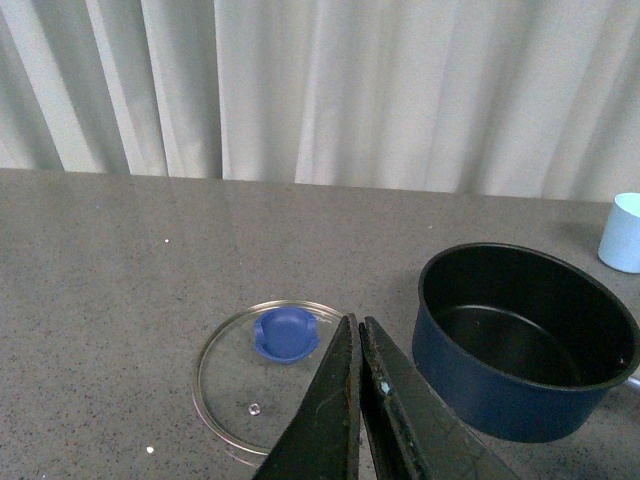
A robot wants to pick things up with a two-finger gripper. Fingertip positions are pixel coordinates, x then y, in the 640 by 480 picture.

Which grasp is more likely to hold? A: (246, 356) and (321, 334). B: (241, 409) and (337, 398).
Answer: A

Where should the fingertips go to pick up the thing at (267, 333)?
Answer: [[244, 358], [329, 352]]

